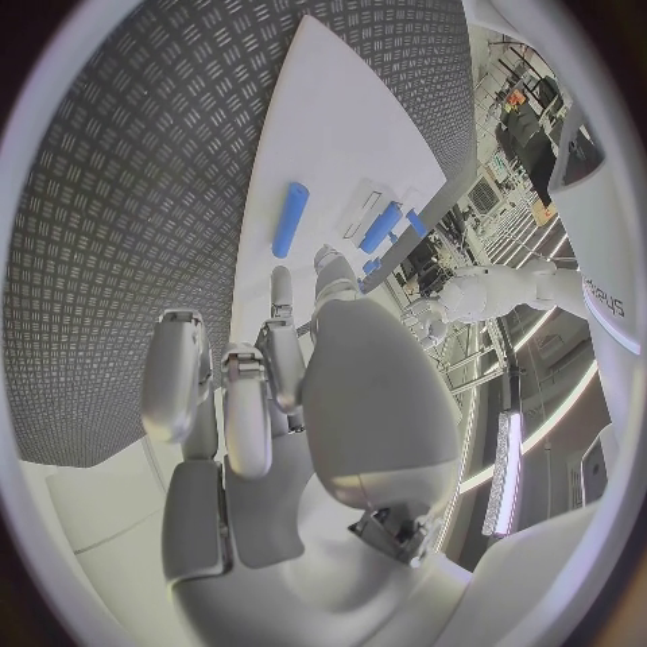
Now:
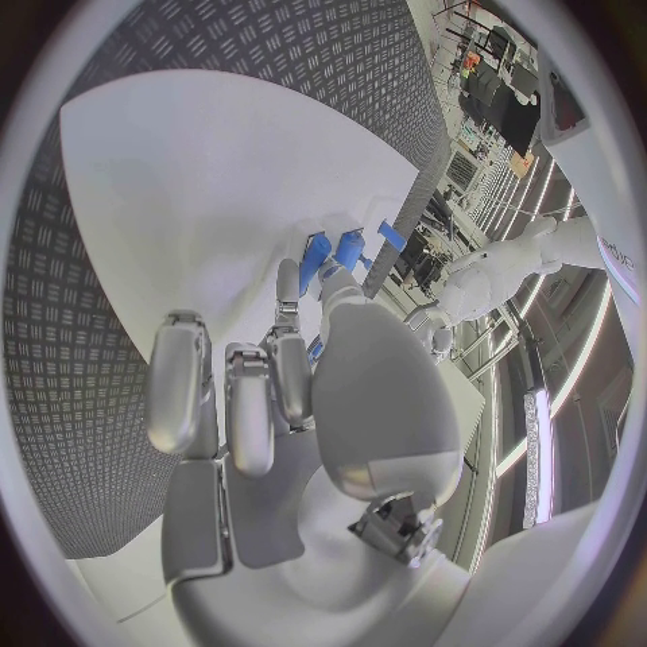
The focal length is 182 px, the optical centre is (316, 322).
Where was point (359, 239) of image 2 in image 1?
[398, 211]
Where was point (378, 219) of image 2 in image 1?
[409, 205]
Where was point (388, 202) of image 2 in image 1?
[418, 195]
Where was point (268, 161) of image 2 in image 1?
[369, 130]
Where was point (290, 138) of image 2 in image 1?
[383, 122]
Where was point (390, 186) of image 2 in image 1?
[423, 182]
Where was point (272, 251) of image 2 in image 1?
[346, 189]
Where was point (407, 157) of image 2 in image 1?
[441, 165]
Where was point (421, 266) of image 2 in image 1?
[426, 273]
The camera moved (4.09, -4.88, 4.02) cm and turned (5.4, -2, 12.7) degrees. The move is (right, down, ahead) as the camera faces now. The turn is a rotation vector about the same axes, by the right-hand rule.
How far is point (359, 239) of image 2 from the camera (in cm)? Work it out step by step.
Match in image 1: (398, 211)
Lens distortion: too large to triangulate
Depth ≈ 15.1 cm
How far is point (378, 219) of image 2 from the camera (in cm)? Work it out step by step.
Match in image 1: (409, 205)
Lens distortion: too large to triangulate
Depth ≈ 22.6 cm
